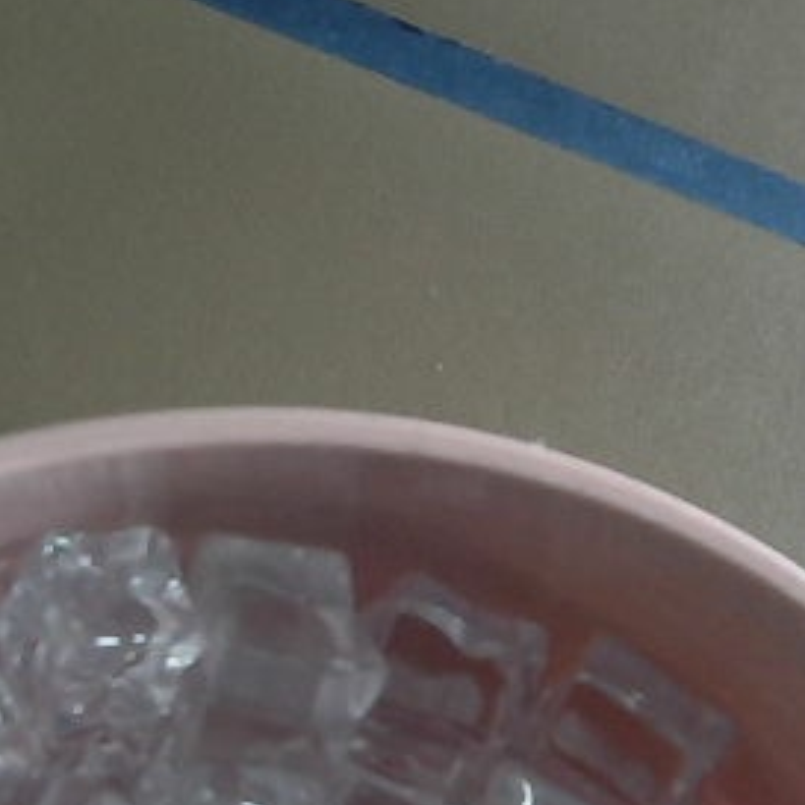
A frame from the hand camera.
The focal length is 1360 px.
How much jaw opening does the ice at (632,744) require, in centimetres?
2.3 centimetres
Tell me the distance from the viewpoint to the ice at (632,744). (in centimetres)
18.3 centimetres
